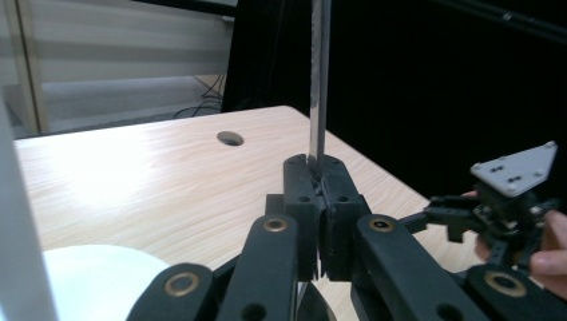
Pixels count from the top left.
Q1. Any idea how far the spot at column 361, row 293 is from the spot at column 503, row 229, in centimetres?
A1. Roughly 29.8 centimetres.

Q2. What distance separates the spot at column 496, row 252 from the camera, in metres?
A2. 0.278 metres, roughly.

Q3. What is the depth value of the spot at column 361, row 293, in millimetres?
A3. I'd say 74 millimetres.

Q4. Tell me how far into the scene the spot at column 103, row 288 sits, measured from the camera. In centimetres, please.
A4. The camera is 24.9 centimetres from the spot at column 103, row 288.

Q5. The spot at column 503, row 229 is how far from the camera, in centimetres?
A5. It's about 29.0 centimetres away.

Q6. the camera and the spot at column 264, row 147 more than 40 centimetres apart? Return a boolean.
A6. True

